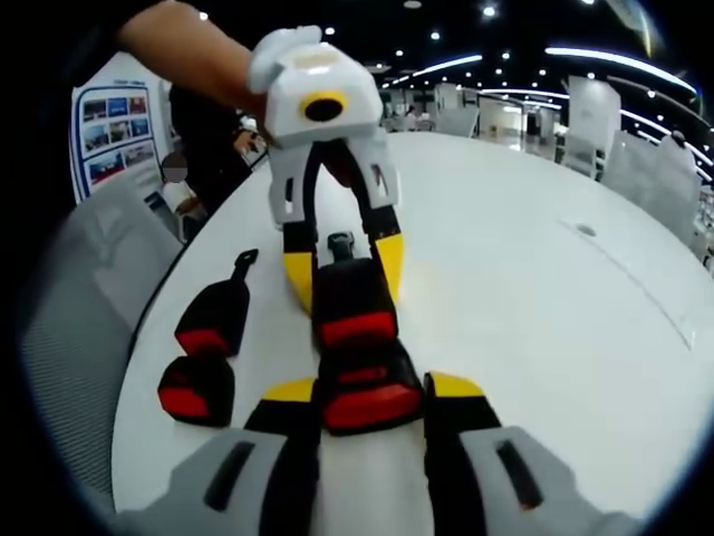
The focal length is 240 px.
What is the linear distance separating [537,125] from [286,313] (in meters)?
6.258

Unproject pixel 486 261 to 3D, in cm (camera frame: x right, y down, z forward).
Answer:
(11.8, -1.2, 20.7)

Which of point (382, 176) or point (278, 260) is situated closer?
point (382, 176)

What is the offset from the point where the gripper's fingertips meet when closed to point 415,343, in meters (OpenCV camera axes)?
(0.029, -0.016, 0.022)

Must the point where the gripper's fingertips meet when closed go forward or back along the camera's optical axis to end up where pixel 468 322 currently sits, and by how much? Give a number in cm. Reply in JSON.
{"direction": "forward", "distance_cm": 2.9}

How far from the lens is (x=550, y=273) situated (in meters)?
0.182

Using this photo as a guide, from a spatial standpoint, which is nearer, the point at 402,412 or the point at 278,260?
the point at 402,412

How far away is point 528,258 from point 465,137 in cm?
124.7

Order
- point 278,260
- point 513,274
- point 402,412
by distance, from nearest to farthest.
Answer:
point 402,412, point 513,274, point 278,260

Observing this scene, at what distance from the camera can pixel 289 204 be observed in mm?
156

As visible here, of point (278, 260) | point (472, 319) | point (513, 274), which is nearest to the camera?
point (472, 319)

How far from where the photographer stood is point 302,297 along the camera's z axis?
16.5cm

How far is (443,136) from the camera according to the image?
3.600ft

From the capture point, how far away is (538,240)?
0.228 meters

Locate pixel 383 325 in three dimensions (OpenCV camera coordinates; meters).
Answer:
(0.010, 0.029, 0.132)

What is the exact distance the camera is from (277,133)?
0.346 feet

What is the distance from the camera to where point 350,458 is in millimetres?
92

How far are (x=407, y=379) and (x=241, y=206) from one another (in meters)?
0.488

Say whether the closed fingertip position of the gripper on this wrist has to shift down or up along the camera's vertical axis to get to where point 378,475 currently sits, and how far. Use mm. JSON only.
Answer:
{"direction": "down", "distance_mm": 36}

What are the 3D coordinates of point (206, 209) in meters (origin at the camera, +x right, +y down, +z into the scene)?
(-0.807, -0.329, 0.976)

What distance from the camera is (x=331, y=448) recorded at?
0.097 metres

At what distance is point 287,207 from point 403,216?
18.1 cm

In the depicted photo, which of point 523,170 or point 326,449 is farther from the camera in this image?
point 523,170

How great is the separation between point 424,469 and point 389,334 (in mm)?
80

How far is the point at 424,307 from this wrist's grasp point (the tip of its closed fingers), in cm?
7.1

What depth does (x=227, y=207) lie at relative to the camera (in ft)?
1.524

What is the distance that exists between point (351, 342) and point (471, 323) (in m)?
0.086
